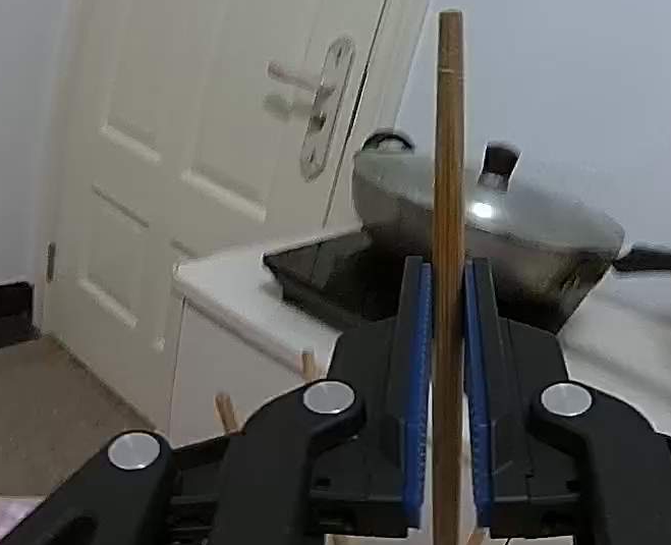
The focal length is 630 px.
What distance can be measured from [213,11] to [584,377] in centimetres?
97.1

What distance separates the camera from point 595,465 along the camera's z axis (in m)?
0.068

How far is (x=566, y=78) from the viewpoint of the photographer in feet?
2.752

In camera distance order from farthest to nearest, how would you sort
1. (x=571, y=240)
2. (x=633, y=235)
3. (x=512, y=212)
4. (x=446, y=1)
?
1. (x=446, y=1)
2. (x=633, y=235)
3. (x=512, y=212)
4. (x=571, y=240)

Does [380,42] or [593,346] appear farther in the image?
[380,42]

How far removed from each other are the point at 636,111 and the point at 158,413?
1260 mm

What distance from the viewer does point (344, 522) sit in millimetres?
77

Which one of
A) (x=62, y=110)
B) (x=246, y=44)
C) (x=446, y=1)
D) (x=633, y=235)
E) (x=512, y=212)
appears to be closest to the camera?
(x=512, y=212)

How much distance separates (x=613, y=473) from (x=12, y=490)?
1.392 metres

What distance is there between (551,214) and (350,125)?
0.474 metres

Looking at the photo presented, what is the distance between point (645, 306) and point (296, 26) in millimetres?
752

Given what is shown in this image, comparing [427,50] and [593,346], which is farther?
[427,50]

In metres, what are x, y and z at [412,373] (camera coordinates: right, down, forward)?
(0.011, 0.015, 0.092)

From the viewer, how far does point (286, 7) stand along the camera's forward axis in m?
1.070

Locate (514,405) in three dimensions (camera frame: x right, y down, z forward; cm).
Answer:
(2.3, 1.9, 8.3)

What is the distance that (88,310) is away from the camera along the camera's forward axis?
1.582 m

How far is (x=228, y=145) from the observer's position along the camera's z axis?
1203 millimetres

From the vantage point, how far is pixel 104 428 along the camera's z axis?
145.6 cm

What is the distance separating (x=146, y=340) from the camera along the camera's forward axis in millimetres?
1470

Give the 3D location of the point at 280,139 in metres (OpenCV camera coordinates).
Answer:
(-0.102, -0.239, 1.130)

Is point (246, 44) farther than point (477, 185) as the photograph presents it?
Yes

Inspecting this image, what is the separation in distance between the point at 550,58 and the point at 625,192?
0.227 m

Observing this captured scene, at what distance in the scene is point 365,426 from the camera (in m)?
0.085
